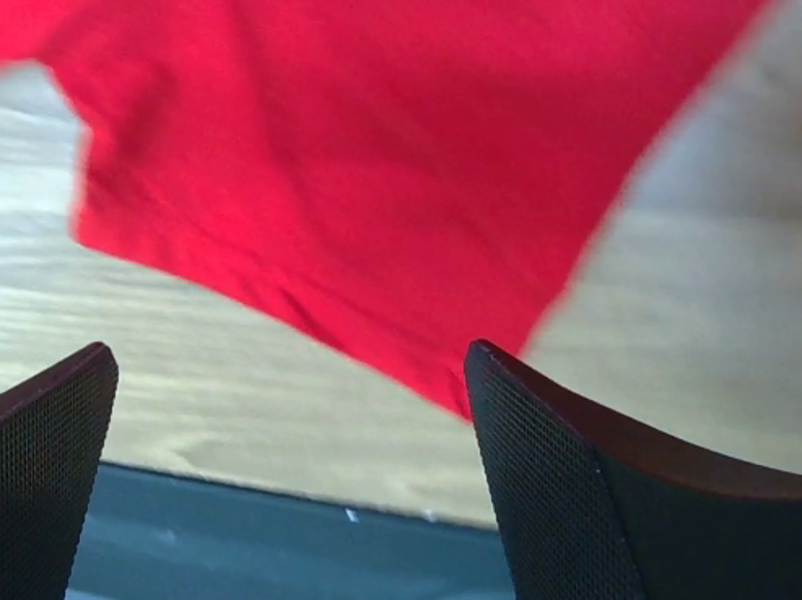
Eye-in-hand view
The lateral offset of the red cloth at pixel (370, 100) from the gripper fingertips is 2.3 cm to the right.
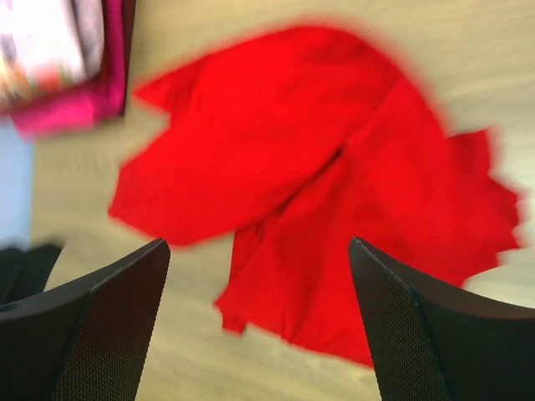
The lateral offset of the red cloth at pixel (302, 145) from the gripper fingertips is 4.0 cm to the right.
